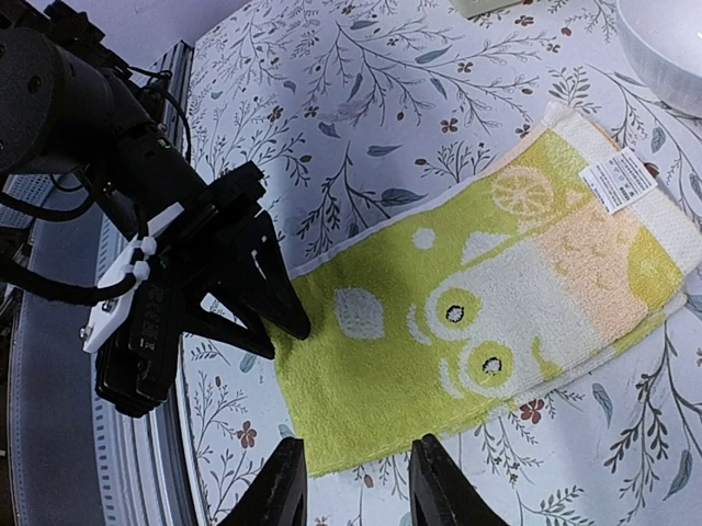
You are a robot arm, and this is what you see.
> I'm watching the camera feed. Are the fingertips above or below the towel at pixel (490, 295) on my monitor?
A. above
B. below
B. below
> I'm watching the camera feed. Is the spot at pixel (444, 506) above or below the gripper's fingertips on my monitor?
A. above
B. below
B. below
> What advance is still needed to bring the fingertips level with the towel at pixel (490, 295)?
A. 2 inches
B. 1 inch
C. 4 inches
C. 4 inches
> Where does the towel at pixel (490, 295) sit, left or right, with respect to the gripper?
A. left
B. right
B. right
